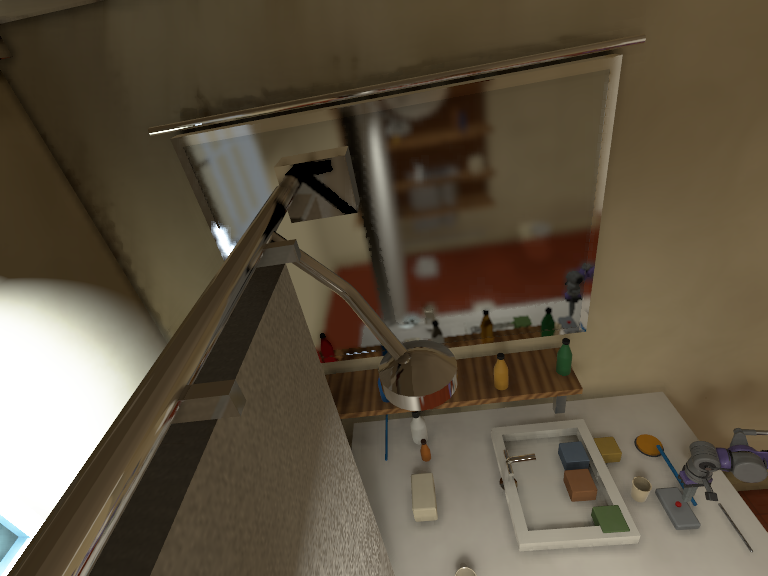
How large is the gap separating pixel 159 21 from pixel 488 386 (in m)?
1.662

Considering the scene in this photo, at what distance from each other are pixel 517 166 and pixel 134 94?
1.226 metres

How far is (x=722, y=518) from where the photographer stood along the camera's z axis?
1.409 metres

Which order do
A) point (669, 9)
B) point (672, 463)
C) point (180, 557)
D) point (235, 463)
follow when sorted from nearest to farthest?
point (180, 557) → point (235, 463) → point (669, 9) → point (672, 463)

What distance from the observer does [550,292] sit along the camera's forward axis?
1571 millimetres

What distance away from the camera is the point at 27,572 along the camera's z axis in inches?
7.95

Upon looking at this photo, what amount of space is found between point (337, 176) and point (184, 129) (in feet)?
2.786

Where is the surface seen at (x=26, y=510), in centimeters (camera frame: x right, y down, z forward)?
(-93.2, 58.0, 105.2)

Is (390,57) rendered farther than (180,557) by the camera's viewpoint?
Yes

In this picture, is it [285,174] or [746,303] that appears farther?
[746,303]

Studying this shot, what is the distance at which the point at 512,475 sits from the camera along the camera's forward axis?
1504 millimetres

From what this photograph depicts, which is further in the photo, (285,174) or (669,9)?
(669,9)

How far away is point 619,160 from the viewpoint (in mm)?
1348

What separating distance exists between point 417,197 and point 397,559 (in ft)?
4.283

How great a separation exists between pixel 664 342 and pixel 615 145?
0.968 m

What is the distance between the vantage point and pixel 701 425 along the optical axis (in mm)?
2081

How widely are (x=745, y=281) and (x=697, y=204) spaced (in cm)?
45.6

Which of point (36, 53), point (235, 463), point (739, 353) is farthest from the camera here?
point (739, 353)

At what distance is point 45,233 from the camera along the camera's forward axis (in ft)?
4.249

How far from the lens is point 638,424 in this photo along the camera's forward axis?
175.5 cm

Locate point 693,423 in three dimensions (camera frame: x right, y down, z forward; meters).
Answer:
(1.590, 0.696, 2.073)

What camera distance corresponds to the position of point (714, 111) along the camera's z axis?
1.262m

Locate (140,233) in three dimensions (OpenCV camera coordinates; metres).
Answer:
(-0.915, -0.205, 1.516)
